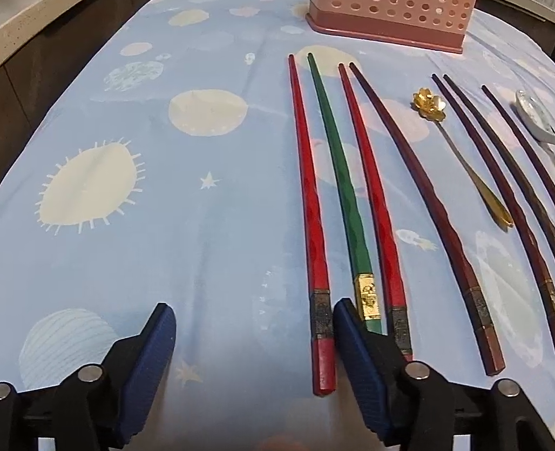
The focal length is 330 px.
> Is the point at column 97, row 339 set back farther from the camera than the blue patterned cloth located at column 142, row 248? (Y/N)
N
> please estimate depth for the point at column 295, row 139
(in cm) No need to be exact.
18 cm
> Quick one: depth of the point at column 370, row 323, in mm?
121 mm
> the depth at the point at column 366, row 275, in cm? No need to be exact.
13 cm
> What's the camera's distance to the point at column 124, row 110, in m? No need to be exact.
0.20 m
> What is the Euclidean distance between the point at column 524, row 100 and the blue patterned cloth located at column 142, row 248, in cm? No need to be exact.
33 cm
